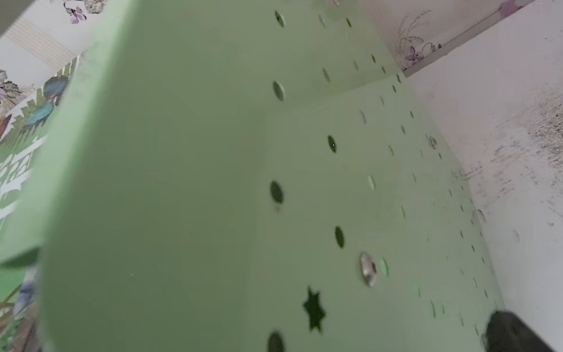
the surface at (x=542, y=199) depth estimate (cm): 33.4
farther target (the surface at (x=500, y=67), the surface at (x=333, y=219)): surface at (x=500, y=67)
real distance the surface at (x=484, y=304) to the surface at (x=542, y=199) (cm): 13.9
